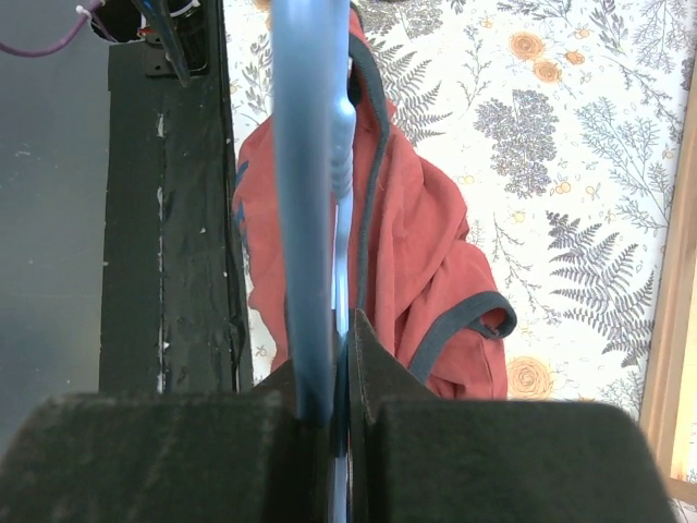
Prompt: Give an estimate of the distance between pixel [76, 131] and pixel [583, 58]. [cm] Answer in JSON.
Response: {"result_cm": 55.9}

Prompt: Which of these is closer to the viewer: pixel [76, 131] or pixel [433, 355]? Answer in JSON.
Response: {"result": "pixel [433, 355]"}

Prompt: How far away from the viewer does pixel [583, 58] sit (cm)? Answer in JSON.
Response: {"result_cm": 47.3}

